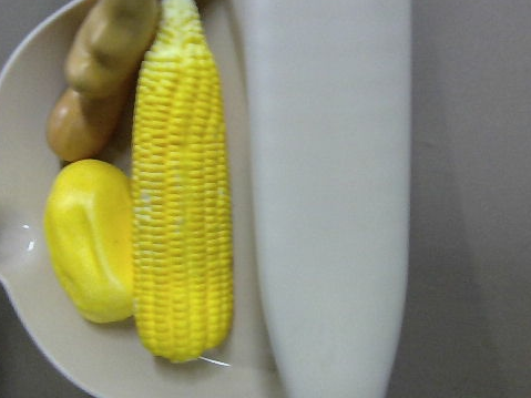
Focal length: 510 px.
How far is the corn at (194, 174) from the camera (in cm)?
25.8
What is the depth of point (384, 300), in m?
0.130
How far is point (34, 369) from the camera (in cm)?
39.4
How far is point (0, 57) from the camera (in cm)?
35.9
